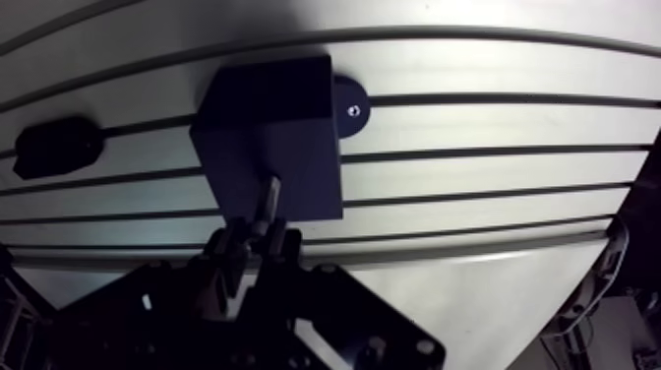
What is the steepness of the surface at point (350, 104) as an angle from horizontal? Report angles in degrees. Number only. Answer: 25
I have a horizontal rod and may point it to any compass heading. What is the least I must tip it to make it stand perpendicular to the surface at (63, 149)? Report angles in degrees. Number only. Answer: 68
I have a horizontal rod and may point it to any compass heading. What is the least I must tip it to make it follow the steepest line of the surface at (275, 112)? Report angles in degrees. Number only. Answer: 88
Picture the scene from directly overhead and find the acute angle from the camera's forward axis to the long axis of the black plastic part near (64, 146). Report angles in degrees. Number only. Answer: 86
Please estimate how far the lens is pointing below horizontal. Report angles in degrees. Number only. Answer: 46
